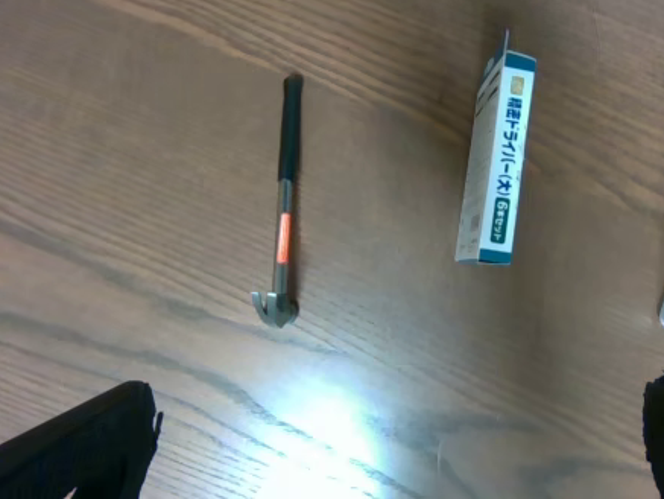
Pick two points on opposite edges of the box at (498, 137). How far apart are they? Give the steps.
True size ≈ 13.4 cm
Edge pixels: (482, 262), (510, 50)
Apparent size = sqrt((510 - 482)^2 + (262 - 50)^2) = 214 px
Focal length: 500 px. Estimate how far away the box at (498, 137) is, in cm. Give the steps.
Depth = focal length * true size / apparent size = 500 * 13.4 / 214 = 31.3 cm
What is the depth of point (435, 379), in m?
0.367
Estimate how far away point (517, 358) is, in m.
0.371
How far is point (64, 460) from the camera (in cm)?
7.2
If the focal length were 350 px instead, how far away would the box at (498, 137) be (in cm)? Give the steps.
Depth = focal length * true size / apparent size = 350 * 13.4 / 214 = 21.9 cm
